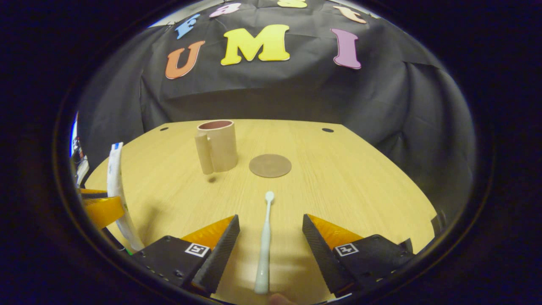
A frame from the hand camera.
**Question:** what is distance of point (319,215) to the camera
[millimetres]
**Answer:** 166mm from the camera.

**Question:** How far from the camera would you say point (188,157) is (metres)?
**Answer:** Roughly 0.303m from the viewpoint.

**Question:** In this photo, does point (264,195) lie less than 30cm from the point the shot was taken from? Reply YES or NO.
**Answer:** YES

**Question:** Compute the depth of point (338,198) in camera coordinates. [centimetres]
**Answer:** 19.3cm, roughly.

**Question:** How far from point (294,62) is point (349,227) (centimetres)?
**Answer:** Just about 69.1cm.

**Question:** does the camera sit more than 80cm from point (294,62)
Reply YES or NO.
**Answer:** NO

